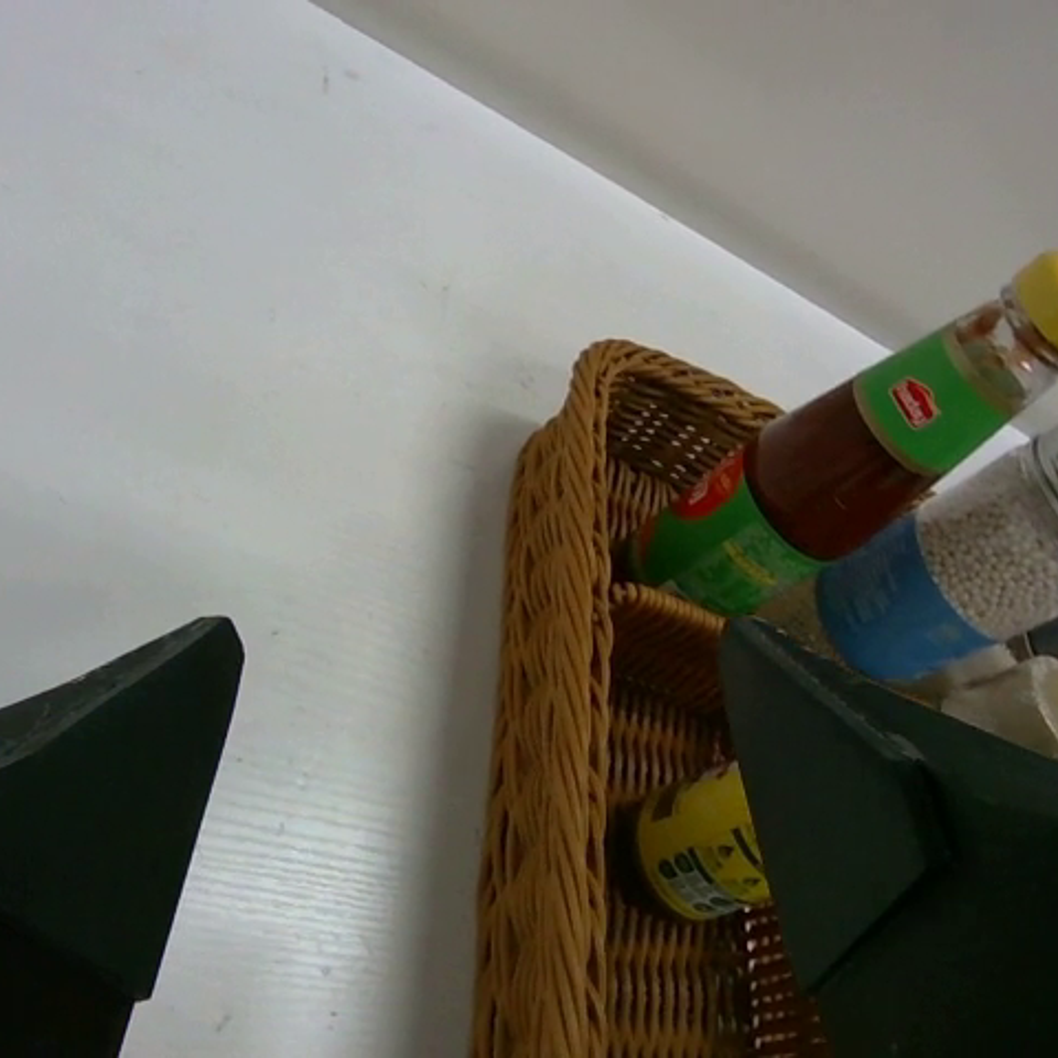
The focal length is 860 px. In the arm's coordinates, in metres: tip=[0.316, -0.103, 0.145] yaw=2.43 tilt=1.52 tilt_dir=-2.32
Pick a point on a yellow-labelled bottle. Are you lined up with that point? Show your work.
Yellow-labelled bottle: at (686, 847)
Going straight down, the gripper lands at: (241, 836)
Error right in the image ≈ 0.123 m
Error up in the image ≈ 0.003 m
Image right, in the arm's axes = (cos(yaw), sin(yaw)) = (cos(2.43), sin(2.43)) = (-0.757, 0.653)
Image up, in the arm's axes = (-sin(yaw), cos(yaw)) = (-0.653, -0.757)
Move = error right × image right + error up × image up = 0.123 × (-0.757, 0.653) + 0.003 × (-0.653, -0.757) = (-0.095, 0.078) m
Goal = tip + move = (0.316, -0.103) + (-0.095, 0.078) = (0.221, -0.025) m
Distance to move = √((-0.095)² + 0.078²) = 0.123 m
Lined up (within 0.02 m)? 0.123 ≥ 0.02, so no
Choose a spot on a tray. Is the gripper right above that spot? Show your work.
Tray: at (565, 937)
Going straight down, the gripper lands at: (241, 836)
Error right in the image ≈ 0.068 m
Error up in the image ≈ -0.030 m
Image right, in the arm's axes = (cos(yaw), sin(yaw)) = (cos(2.43), sin(2.43)) = (-0.757, 0.653)
Image up, in the arm's axes = (-sin(yaw), cos(yaw)) = (-0.653, -0.757)
Move = error right × image right + error up × image up = 0.068 × (-0.757, 0.653) + (-0.030) × (-0.653, -0.757) = (-0.032, 0.067) m
Goal = tip + move = (0.316, -0.103) + (-0.032, 0.067) = (0.284, -0.036) m
Distance to move = √((-0.032)² + 0.067²) = 0.074 m
Lined up (within 0.02 m)? 0.074 ≥ 0.02, so no
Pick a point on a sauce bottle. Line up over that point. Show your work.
Sauce bottle: at (849, 461)
Going straight down, the gripper lands at: (241, 836)
Error right in the image ≈ 0.134 m
Error up in the image ≈ 0.101 m
Image right, in the arm's axes = (cos(yaw), sin(yaw)) = (cos(2.43), sin(2.43)) = (-0.757, 0.653)
Image up, in the arm's axes = (-sin(yaw), cos(yaw)) = (-0.653, -0.757)
Move = error right × image right + error up × image up = 0.134 × (-0.757, 0.653) + 0.101 × (-0.653, -0.757) = (-0.167, 0.011) m
Goal = tip + move = (0.316, -0.103) + (-0.167, 0.011) = (0.149, -0.092) m
Distance to move = √((-0.167)² + 0.011²) = 0.167 m
Lined up before moving (within 0.02 m)? 0.167 ≥ 0.02, so no
